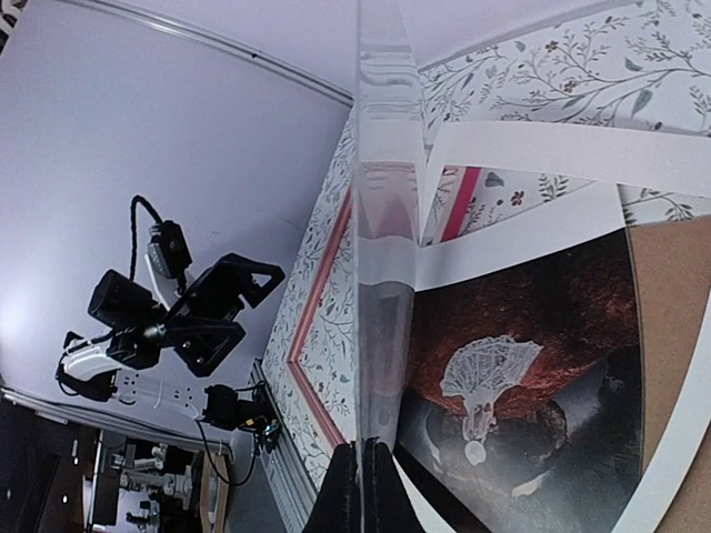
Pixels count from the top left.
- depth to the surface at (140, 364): 432 mm
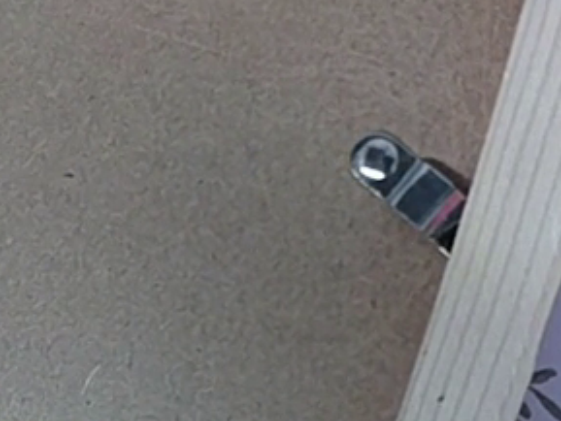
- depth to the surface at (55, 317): 110 mm
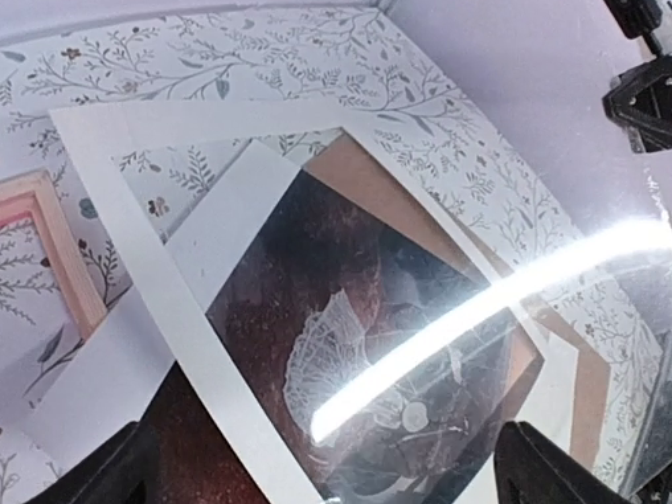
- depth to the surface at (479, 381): 358 mm
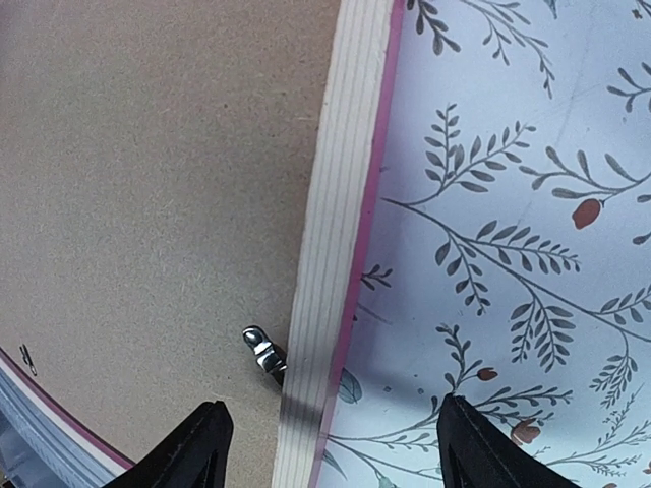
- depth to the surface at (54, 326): 166 mm
